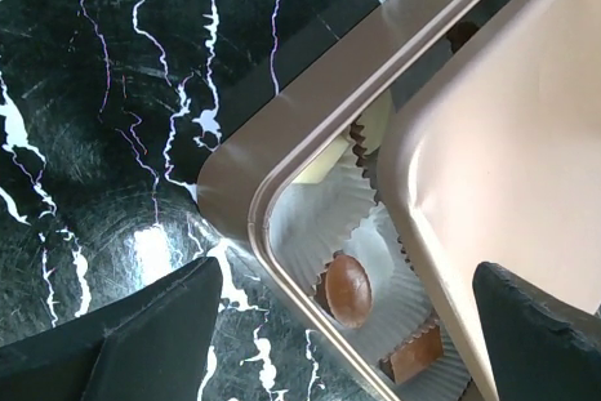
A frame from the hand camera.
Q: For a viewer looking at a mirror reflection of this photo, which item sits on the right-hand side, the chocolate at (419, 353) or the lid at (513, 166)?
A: the chocolate
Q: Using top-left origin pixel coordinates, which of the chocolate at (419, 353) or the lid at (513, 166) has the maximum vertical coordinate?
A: the chocolate
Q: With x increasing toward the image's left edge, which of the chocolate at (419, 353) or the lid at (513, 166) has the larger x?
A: the chocolate
